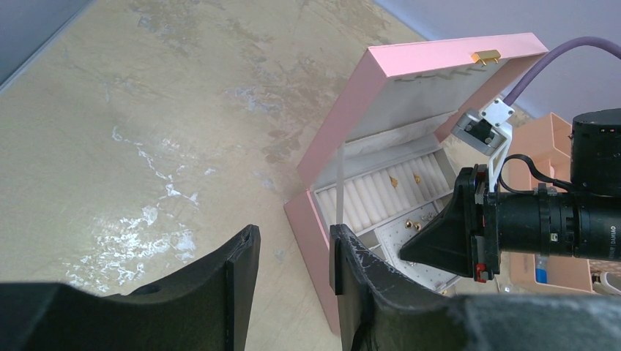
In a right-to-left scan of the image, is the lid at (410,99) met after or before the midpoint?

before

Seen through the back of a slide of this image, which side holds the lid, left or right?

left

